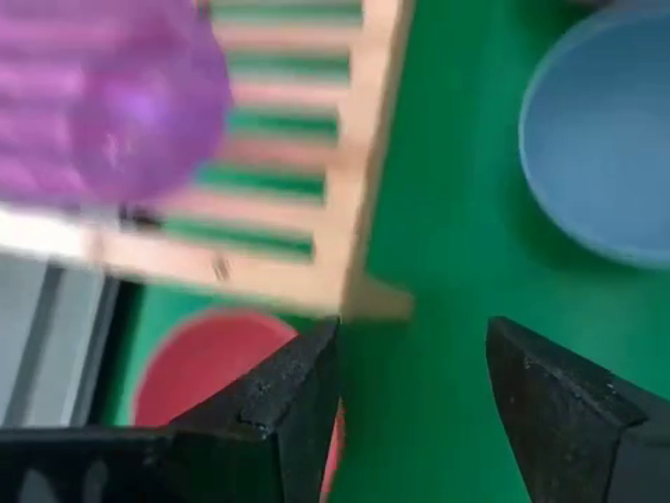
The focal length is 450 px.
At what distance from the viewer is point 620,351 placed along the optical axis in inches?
11.40

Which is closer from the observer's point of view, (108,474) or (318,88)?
(108,474)

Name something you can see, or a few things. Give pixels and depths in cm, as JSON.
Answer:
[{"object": "shelf", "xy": [339, 231], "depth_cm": 18.4}]

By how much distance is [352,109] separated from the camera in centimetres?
19.0

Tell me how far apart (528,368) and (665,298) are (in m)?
0.28

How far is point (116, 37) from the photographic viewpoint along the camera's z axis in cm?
17.4

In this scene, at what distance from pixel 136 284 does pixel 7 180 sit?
9.92 inches

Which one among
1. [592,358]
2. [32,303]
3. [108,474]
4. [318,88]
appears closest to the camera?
[108,474]

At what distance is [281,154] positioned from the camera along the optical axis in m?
0.20

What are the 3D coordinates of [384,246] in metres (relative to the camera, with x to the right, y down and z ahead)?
(0.040, -0.004, 0.358)

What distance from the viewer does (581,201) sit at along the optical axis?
302mm

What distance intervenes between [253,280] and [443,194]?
0.663ft

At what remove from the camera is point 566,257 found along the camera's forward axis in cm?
31.0

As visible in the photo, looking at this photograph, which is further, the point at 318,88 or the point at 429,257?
the point at 429,257

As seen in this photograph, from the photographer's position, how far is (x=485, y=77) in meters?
0.35

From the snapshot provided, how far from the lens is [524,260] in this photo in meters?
0.32

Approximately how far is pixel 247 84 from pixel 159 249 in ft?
0.28

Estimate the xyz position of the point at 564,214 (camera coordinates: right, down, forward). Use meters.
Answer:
(0.151, -0.024, 0.285)
